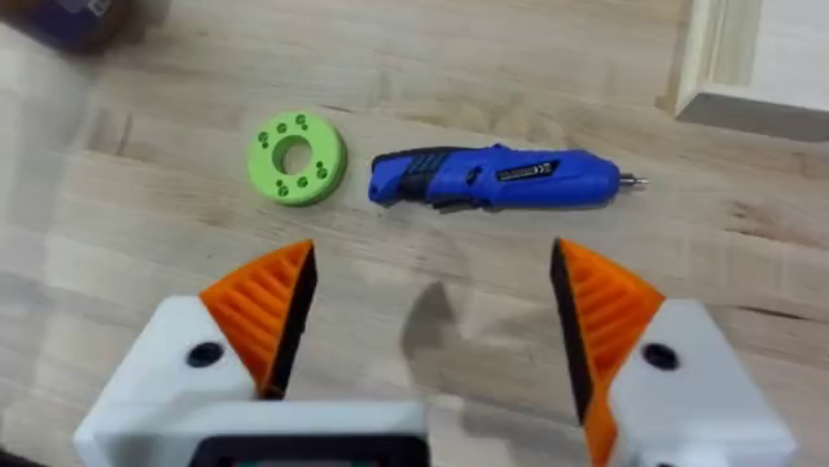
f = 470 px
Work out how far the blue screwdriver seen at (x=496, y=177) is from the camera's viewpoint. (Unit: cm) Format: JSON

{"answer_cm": 37.8}

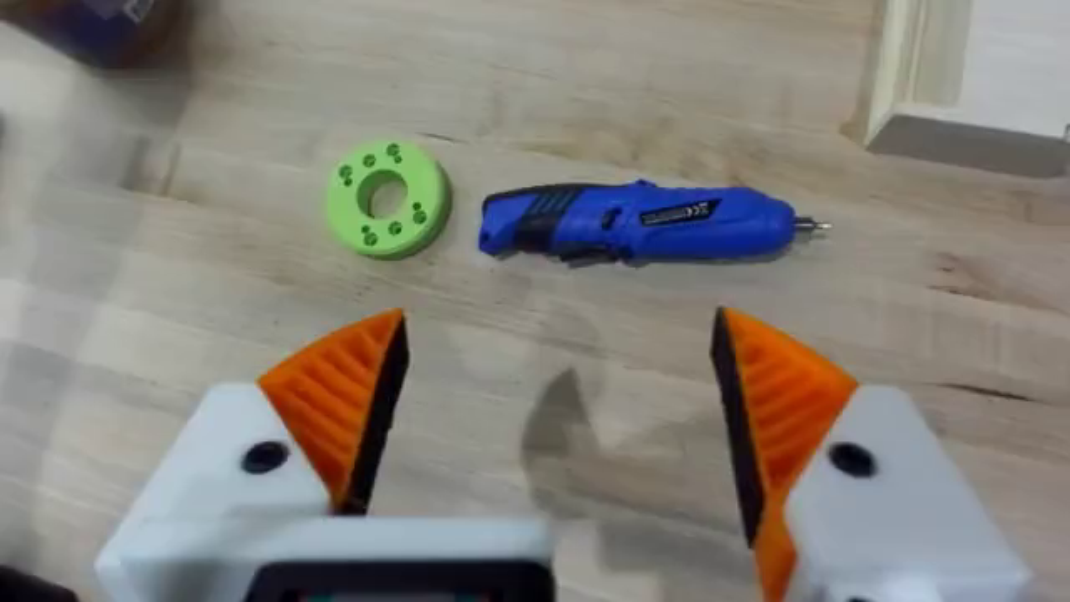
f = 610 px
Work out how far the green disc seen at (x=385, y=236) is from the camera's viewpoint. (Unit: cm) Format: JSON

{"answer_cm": 43.2}

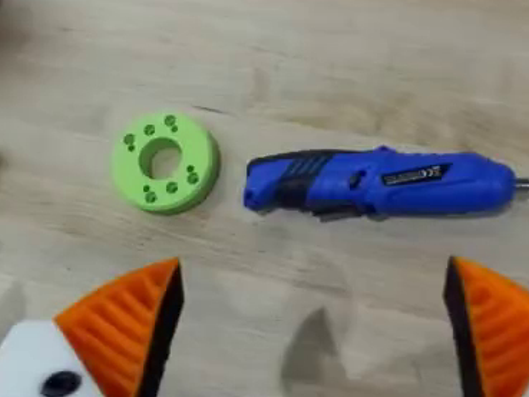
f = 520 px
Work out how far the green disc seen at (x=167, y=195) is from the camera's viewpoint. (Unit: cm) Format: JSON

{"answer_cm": 43.1}

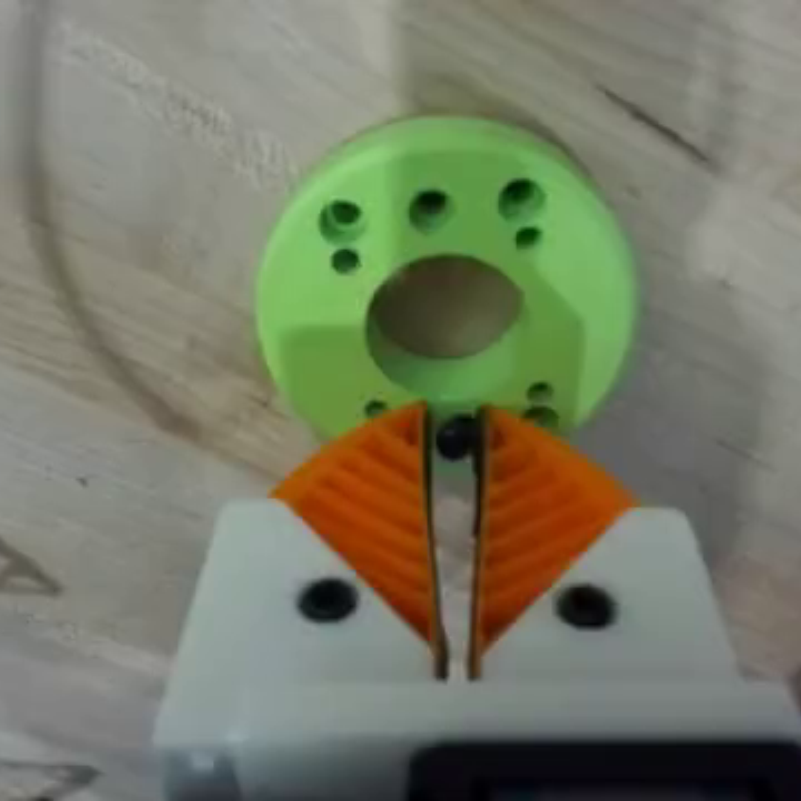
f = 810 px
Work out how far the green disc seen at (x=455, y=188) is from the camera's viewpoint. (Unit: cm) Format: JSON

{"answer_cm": 16.9}

